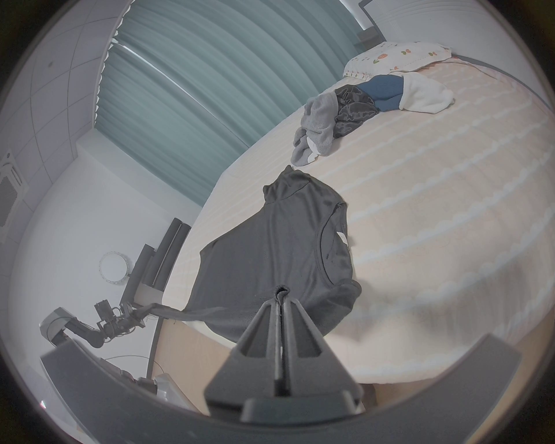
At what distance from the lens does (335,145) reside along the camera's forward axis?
1.304 ft

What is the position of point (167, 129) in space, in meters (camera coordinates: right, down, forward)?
(-1.418, -1.200, 1.465)

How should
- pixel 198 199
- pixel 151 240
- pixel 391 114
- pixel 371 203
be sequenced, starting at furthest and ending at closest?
pixel 198 199, pixel 151 240, pixel 391 114, pixel 371 203

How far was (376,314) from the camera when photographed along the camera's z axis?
0.146 meters

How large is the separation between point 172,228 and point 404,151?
279.7cm

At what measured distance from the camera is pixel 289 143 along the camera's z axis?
668 mm

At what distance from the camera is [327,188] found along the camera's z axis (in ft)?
1.031

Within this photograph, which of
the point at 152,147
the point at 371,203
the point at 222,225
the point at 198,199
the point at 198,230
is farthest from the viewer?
the point at 198,199

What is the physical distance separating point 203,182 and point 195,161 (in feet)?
1.293

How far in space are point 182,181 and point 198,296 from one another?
238.3 cm

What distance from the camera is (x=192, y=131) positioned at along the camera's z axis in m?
1.519

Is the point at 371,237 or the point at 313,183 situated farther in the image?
the point at 313,183

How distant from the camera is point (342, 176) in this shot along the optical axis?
1.034ft

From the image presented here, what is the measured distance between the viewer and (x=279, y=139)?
827 millimetres

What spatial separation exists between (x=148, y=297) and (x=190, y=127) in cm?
253.4

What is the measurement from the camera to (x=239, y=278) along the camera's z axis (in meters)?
0.363

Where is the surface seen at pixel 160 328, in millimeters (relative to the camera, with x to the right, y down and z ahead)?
(-2008, 1832, 1818)

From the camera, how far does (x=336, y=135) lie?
39.8 centimetres

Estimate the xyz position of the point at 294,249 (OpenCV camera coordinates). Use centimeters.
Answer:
(3.5, 5.6, 29.5)

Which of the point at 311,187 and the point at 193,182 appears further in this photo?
the point at 193,182

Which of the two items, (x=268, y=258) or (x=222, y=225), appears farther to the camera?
(x=222, y=225)

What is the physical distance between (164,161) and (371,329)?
9.033 ft

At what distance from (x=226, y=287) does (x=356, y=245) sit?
1.126 feet
